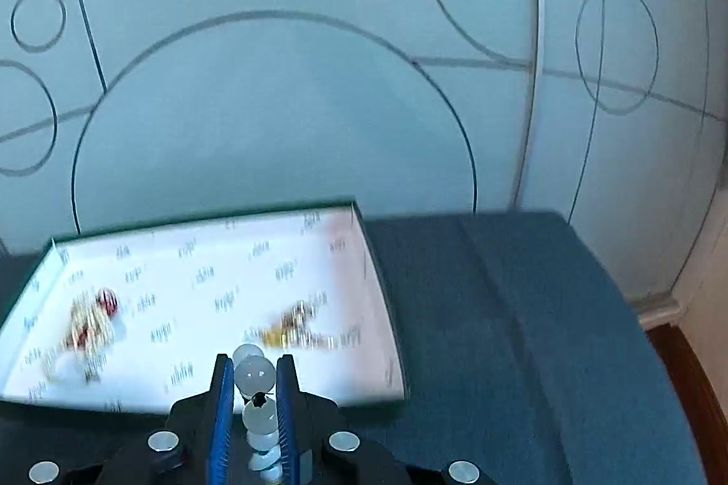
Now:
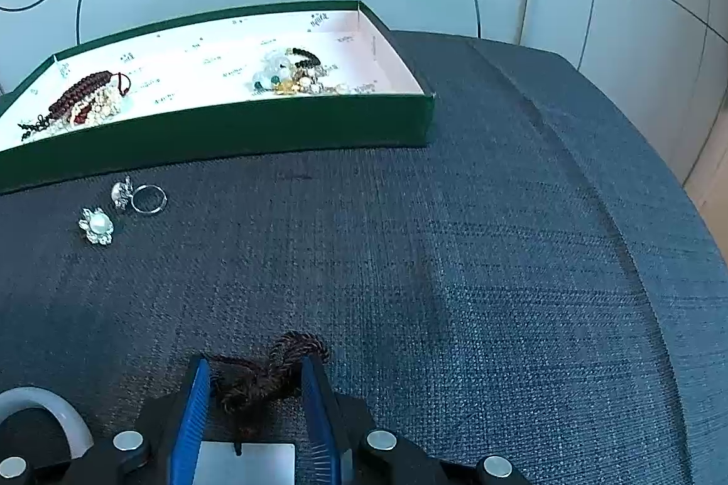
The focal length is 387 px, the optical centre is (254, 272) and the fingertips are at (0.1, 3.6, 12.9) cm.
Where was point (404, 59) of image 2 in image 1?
[388, 308]
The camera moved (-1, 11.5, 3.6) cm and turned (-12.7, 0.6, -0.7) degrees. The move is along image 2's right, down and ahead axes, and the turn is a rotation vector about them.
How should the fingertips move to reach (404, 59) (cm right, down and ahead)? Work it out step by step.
Same point in image 1: (388, 308)
Lens distortion: too large to triangulate
Estimated depth ≈ 21.4 cm
Right of the camera ≈ 9.9 cm
Down from the camera ≈ -14.1 cm
Offset = (right, down, depth) - fingertips = (9.9, -14.1, 21.4) - (0.1, 3.6, 12.9) = (9.8, -17.7, 8.5) cm
Between the fingers? no
